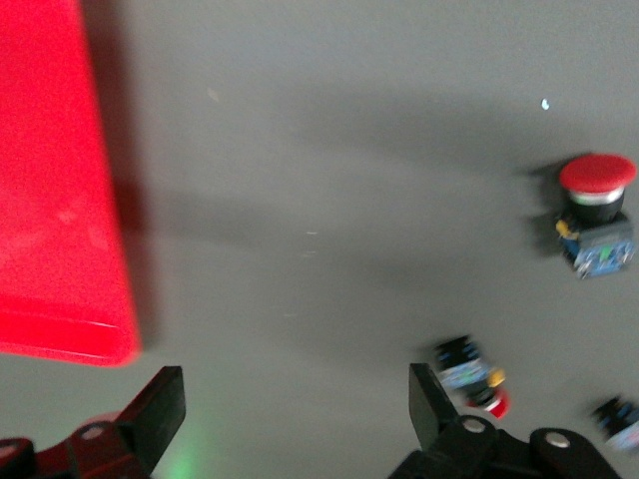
When the gripper slides sideways to push the red-capped button at (591, 174), which side of the gripper trails, right or left, from the camera's view? Return JSON. -> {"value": "left"}
Suppose you trimmed away the right half of the picture. Would most of the shallow red plastic tray at (65, 294) remain? Return JSON. -> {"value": "yes"}
